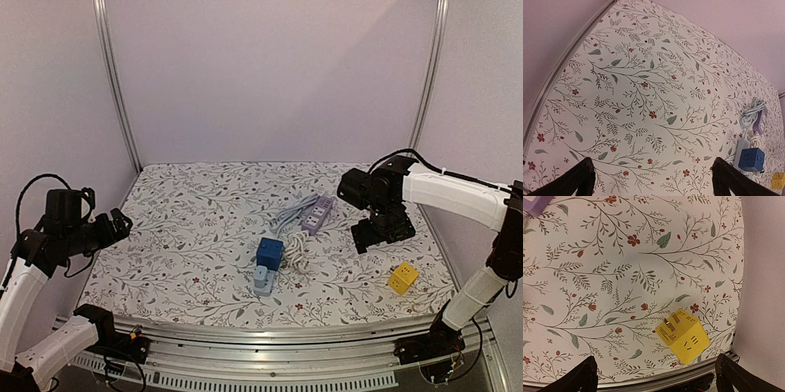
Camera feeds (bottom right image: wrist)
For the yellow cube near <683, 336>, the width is 6 cm.
